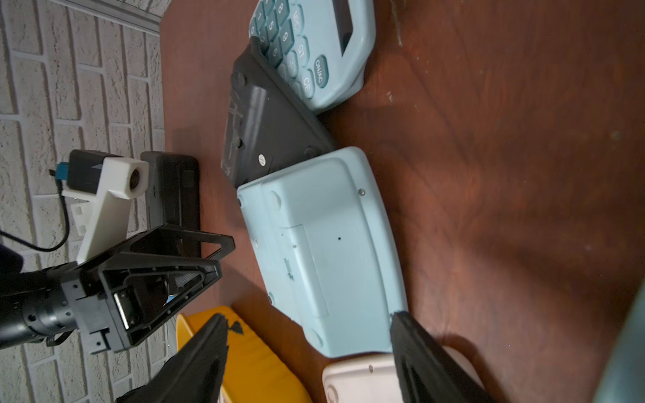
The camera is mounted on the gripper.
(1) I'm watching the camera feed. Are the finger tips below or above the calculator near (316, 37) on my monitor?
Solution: below
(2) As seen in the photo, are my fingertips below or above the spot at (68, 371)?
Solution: above
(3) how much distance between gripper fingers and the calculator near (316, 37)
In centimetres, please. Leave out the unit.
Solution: 15.5
